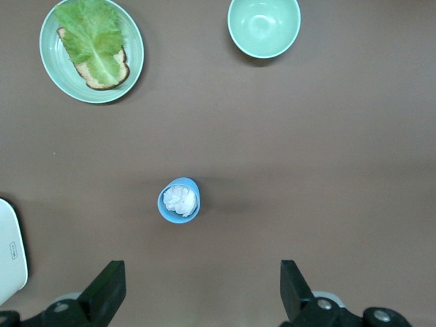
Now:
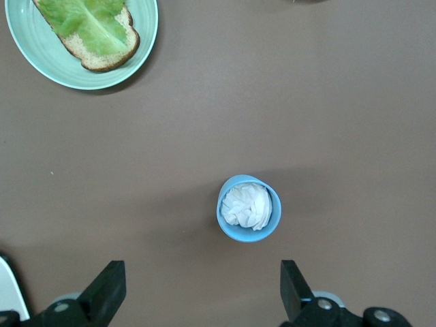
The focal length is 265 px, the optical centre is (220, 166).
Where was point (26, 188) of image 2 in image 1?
[34, 161]
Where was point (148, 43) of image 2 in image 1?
[135, 75]
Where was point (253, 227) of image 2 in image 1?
[183, 214]
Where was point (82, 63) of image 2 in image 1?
[86, 83]
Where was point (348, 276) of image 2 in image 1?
[253, 260]
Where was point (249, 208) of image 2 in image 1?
[183, 201]
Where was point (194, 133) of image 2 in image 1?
[158, 143]
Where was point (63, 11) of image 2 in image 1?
[78, 46]
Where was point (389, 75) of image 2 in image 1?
[302, 125]
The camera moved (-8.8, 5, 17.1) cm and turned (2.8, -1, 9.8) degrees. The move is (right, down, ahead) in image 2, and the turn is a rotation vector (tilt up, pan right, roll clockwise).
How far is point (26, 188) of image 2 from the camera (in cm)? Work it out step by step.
Same point in image 1: (34, 161)
Lens distortion: small
Without the rotation = (34, 161) rotated by (-2.8, 1, -9.8) degrees = (43, 205)
Disparity in x = 43 - 26 = 17 px
Pixels from centre = 43 - 220 = -177 px
Depth = (focal length × move right - pixels from centre × move ahead) / disparity = (265 × (-8.8) - (-177) × 17.1) / 17 = (-2332 - (-3026.7)) / 17 = 694.7 / 17 = 40.9 cm
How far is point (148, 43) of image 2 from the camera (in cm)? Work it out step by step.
Same point in image 1: (135, 75)
Lens distortion: small
Without the rotation = (135, 75) rotated by (-2.8, 1, -9.8) degrees = (128, 105)
Disparity in y = 105 - 43 = 62 px
Pixels from centre = 105 - 166 = -61 px
Depth = (focal length × move down - pixels from centre × move ahead) / disparity = (265 × 5 - (-61) × 17.1) / 62 = (1325 - (-1043.1)) / 62 = 2368.1 / 62 = 38.2 cm
